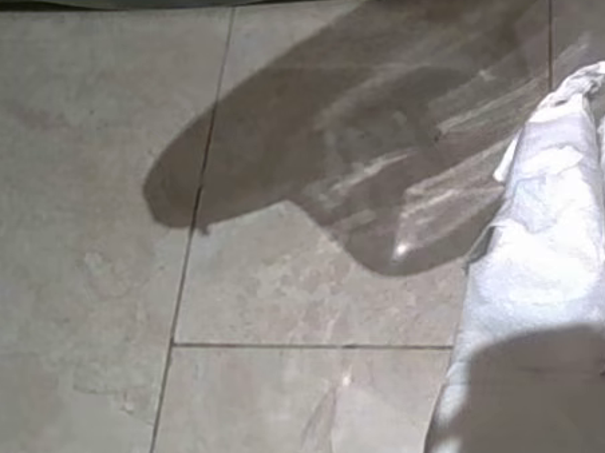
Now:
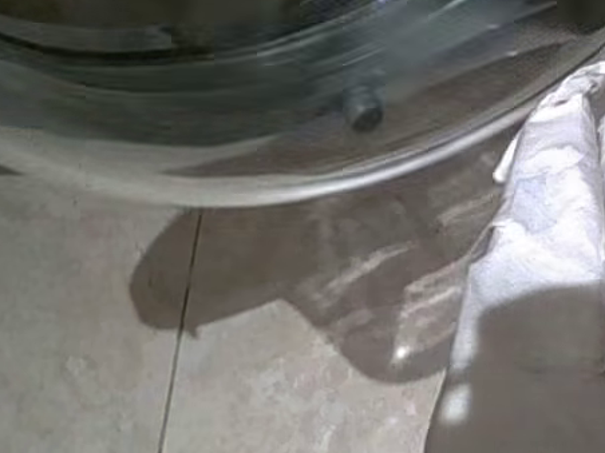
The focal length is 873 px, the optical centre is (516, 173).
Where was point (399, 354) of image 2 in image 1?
[400, 250]
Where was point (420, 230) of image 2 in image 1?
[420, 138]
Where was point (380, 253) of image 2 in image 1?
[382, 159]
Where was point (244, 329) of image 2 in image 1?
[252, 227]
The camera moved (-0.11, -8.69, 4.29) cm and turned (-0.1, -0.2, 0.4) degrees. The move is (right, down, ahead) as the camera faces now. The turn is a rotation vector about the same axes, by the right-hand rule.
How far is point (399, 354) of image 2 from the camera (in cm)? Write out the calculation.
Match in image 1: (400, 250)
Lens distortion: small
Corrected for the turn = (400, 250) rotated by (0.1, 0.2, -0.4) degrees = (404, 249)
Parallax in y = 249 - 354 = -105 px
Pixels from centre = 249 - 173 = 76 px
Depth = (focal length × move down - pixels from centre × move ahead) / parallax = (873 × (-8.69) - 76 × 4.29) / (-105) = (-7586.37 - 326.04) / (-105) = -7912.41 / (-105) = 75.4 cm
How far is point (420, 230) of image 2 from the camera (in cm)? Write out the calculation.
Match in image 1: (420, 138)
Lens distortion: small
Corrected for the turn = (420, 138) rotated by (0.1, 0.2, -0.4) degrees = (423, 137)
Parallax in y = 137 - 230 = -93 px
Pixels from centre = 137 - 173 = -36 px
Depth = (focal length × move down - pixels from centre × move ahead) / parallax = (873 × (-8.69) - (-36) × 4.29) / (-93) = (-7586.37 - (-154.44)) / (-93) = -7431.93 / (-93) = 79.9 cm
